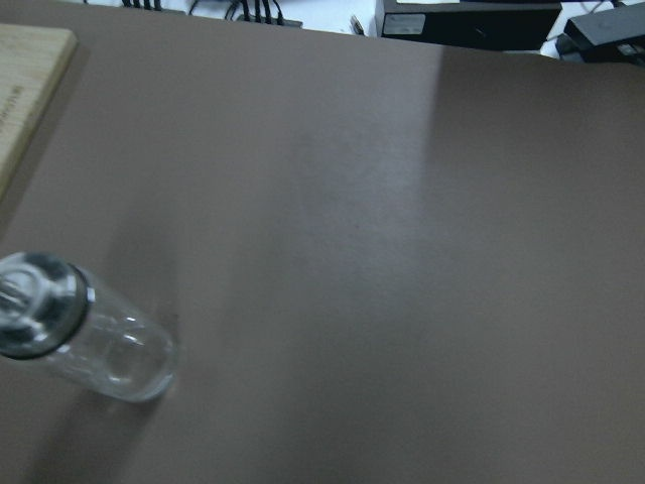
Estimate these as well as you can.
(1) Is it the case that the spot at <182, 65> is closer to the camera than the spot at <450, 408>? True or false?
Solution: false
(2) What's the depth to the spot at <117, 317>? Reply in plain English.
Solution: From where the picture was taken, the spot at <117, 317> is about 28.0 cm away.
(3) Which one is more distant from the lens: the spot at <29, 246> or the spot at <571, 88>? Reply in plain English.
Solution: Between the spot at <29, 246> and the spot at <571, 88>, the greater distance from the camera belongs to the spot at <571, 88>.
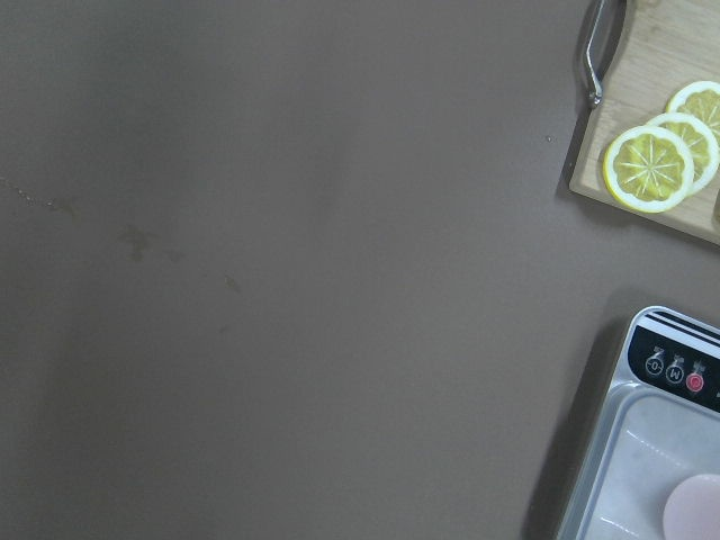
(4) What's the depth to the spot at <471, 407>? Reply in plain English.
Solution: From where the picture was taken, the spot at <471, 407> is about 34.8 cm away.
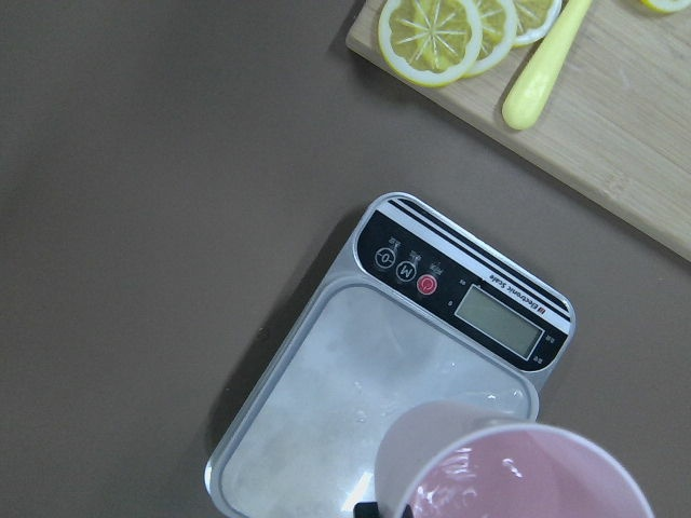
(5) What's the depth to the spot at <505, 199>? Reply in plain English.
Solution: From where the picture was taken, the spot at <505, 199> is about 31.6 cm away.
